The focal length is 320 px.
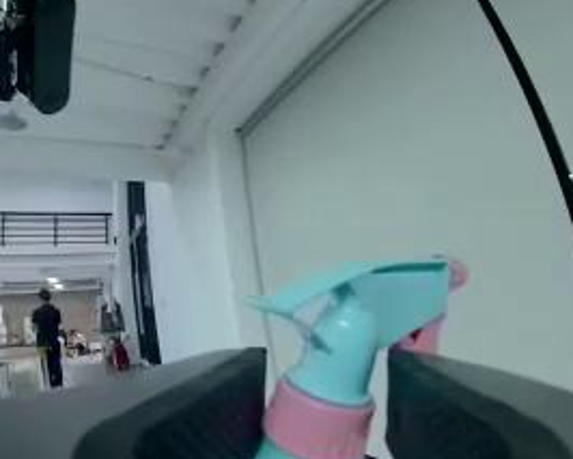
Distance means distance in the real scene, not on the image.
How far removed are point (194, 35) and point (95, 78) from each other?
2.586 ft

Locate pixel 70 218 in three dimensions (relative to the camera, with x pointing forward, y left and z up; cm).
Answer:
(655.1, 474.9, 15.8)

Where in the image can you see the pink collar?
(324, 419)

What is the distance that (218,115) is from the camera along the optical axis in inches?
88.10

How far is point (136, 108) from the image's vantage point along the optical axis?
7.867 ft

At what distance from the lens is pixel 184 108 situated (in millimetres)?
2522

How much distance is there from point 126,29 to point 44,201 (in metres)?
6.42

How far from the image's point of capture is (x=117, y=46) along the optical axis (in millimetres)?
1697

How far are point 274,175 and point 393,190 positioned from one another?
0.93 metres

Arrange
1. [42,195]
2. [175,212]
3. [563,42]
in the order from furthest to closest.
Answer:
[42,195] > [175,212] > [563,42]

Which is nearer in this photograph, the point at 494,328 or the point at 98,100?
the point at 494,328

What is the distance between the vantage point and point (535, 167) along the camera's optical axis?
791mm

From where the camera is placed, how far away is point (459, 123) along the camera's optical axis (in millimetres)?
986

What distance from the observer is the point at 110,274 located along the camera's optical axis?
6831 millimetres

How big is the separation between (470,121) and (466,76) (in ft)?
0.55

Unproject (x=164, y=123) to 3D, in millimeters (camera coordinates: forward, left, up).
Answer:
(2710, 1086, 910)

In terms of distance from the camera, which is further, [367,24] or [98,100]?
[98,100]

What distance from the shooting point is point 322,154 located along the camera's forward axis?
161.9cm
